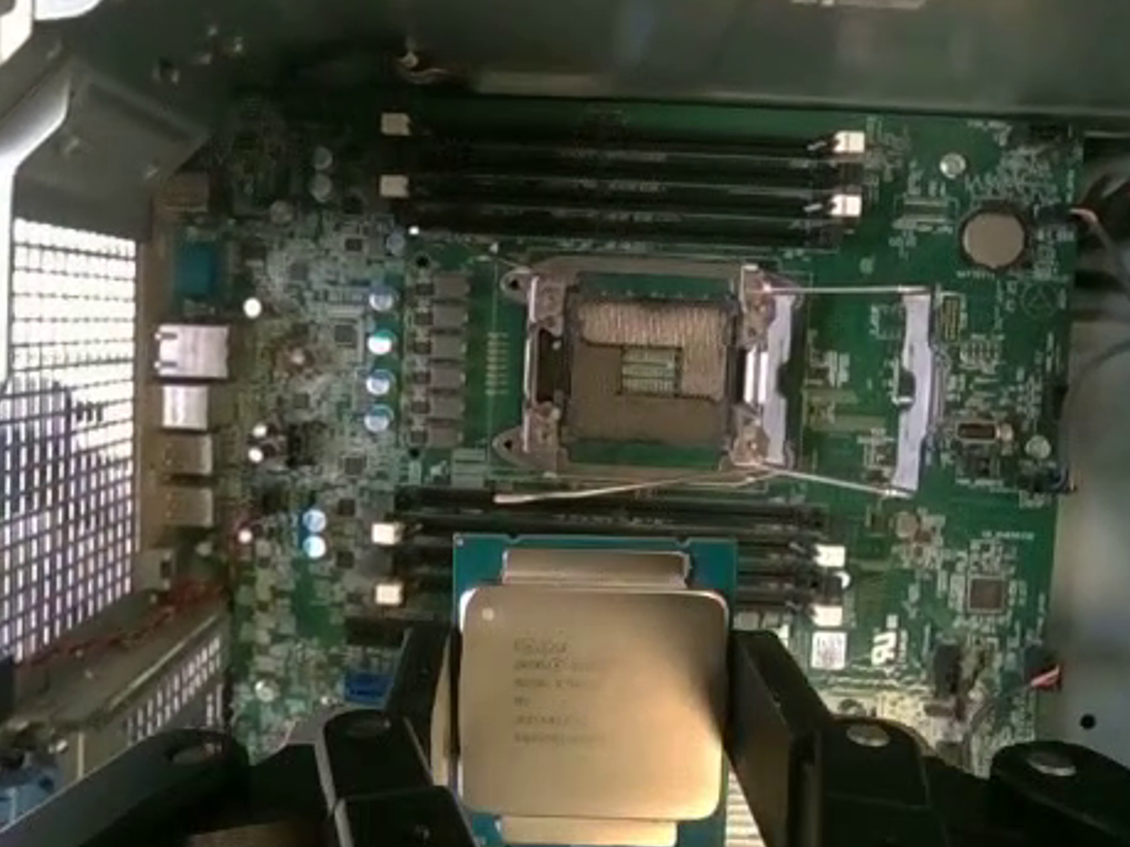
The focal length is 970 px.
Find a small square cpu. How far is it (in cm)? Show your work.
Pixel: (592, 673)
Opposite edges: (589, 846), (595, 541)
Apparent size = sqrt((595 - 589)^2 + (846 - 541)^2) = 305 px
Real size ≈ 4.3 cm
Depth = focal length * real size / apparent size = 970 * 4.3 / 305 = 13.7 cm
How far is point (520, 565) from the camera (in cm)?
14.6
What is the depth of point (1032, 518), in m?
0.334
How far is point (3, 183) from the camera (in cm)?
20.4
